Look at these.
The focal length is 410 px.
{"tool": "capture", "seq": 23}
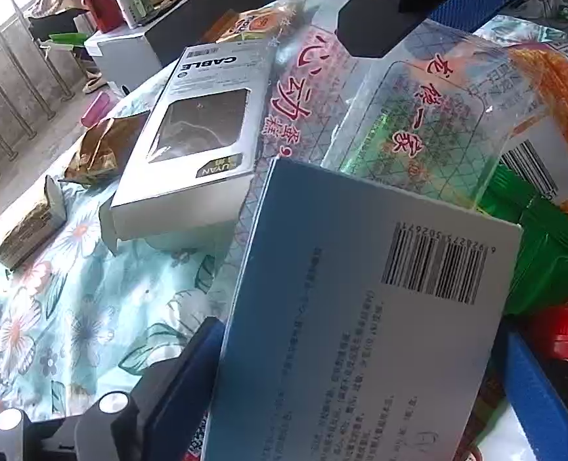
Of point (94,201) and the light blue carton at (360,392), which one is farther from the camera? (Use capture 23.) point (94,201)
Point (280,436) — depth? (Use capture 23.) ~0.096 metres
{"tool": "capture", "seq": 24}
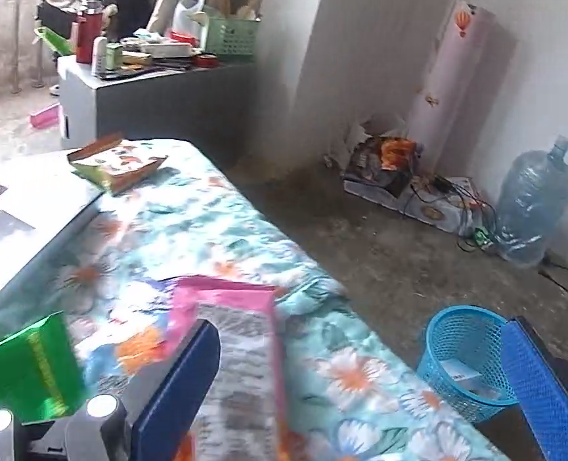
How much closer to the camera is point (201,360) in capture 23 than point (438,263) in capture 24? 1.156 metres
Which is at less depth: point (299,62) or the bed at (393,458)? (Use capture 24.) the bed at (393,458)
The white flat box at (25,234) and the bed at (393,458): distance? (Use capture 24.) ~0.330 metres
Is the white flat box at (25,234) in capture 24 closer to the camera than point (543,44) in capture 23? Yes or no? no
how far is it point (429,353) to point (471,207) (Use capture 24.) ~0.891 metres
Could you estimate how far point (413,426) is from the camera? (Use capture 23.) ~0.094 metres
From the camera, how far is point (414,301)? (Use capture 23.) ~0.095 metres
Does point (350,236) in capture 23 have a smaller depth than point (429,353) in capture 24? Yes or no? yes
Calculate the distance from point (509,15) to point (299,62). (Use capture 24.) ~0.856 metres
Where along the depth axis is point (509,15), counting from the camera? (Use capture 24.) ~1.227 metres
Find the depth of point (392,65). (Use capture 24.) ~1.647 metres
